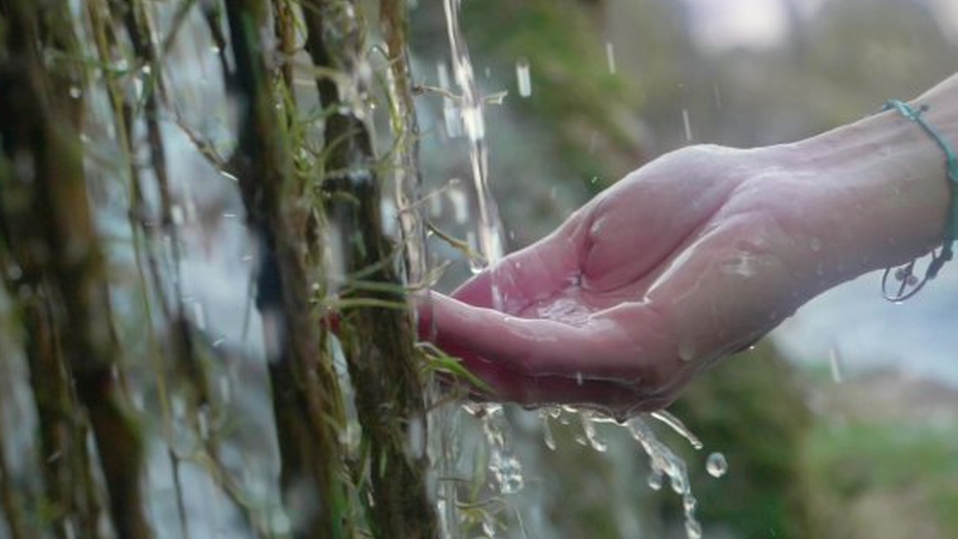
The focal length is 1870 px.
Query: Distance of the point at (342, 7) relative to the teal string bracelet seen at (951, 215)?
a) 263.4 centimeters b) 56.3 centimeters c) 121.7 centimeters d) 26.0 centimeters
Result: d
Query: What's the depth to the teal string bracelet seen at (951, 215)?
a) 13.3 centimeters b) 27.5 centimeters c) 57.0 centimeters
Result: c
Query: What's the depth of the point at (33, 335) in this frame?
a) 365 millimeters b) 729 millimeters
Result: a
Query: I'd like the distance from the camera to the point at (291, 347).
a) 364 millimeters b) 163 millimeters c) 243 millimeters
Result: a
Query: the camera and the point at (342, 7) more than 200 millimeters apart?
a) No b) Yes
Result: b
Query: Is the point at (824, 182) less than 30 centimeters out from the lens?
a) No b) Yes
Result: a
